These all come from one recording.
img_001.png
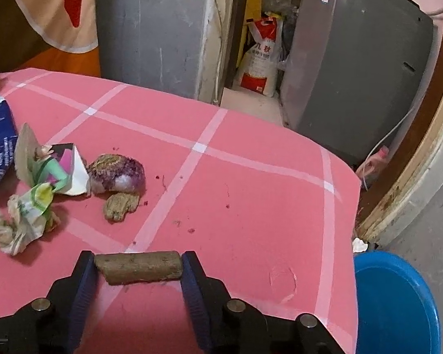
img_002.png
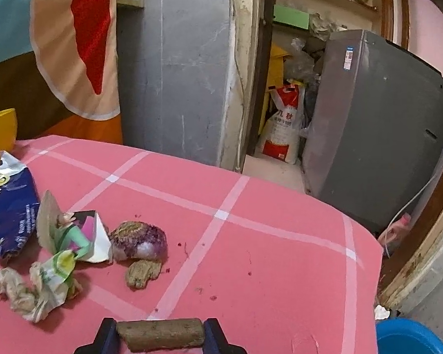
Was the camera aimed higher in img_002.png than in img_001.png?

yes

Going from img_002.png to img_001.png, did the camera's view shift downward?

yes

